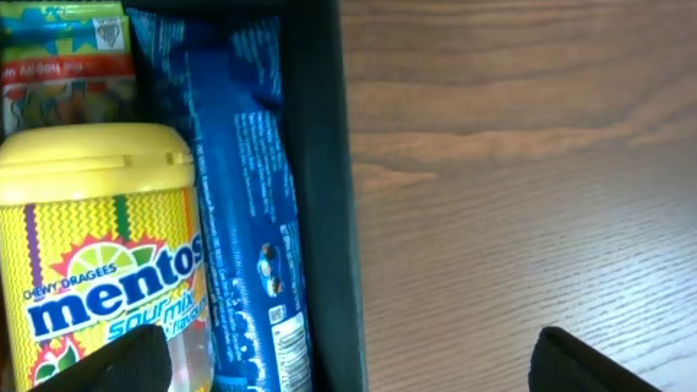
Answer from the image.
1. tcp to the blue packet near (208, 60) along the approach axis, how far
approx. 98 millimetres
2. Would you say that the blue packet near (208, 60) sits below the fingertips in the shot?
no
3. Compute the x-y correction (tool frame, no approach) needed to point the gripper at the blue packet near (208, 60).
left by 48 millimetres, then up by 39 millimetres
